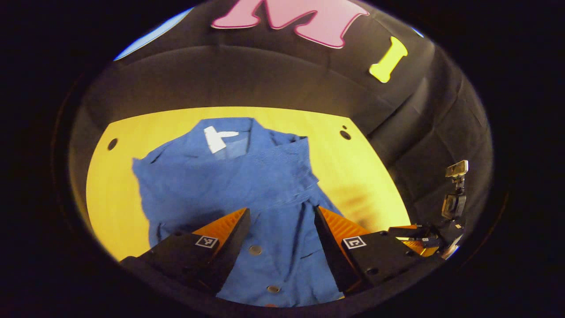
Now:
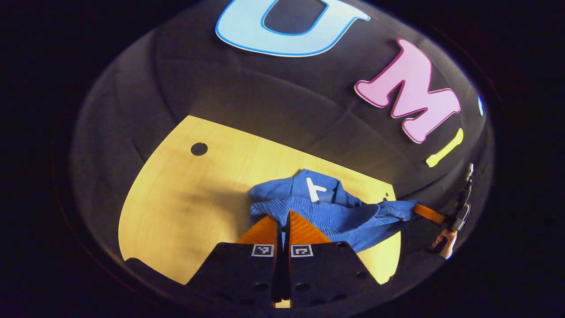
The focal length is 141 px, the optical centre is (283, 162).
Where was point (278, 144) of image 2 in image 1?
[182, 108]
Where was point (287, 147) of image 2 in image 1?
[191, 107]
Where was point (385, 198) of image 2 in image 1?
[343, 132]
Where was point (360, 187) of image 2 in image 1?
[301, 125]
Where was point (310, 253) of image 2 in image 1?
on the gripper
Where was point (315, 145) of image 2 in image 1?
[213, 91]
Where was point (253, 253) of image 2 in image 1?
on the gripper
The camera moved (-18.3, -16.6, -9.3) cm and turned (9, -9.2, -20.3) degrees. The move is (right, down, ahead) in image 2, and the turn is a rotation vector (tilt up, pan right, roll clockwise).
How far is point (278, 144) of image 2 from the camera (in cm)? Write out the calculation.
Match in image 1: (182, 108)
Lens distortion: too large to triangulate
Depth by eye ~ 54.0 cm
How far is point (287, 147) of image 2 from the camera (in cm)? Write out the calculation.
Match in image 1: (191, 107)
Lens distortion: too large to triangulate
Depth by eye ~ 54.6 cm
